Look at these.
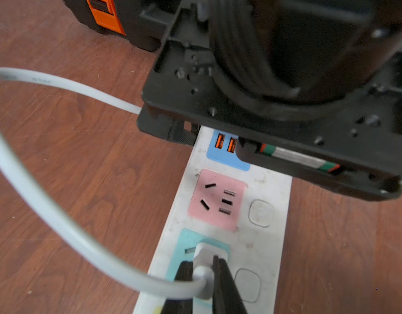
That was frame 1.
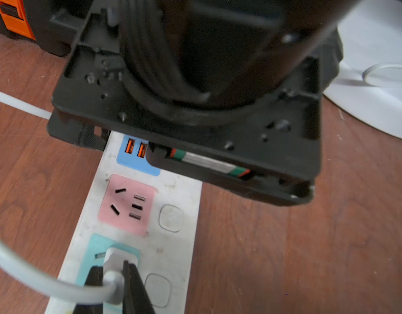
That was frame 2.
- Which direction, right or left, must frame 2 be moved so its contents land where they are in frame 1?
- right
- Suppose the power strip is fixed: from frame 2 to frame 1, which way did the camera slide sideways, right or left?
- left
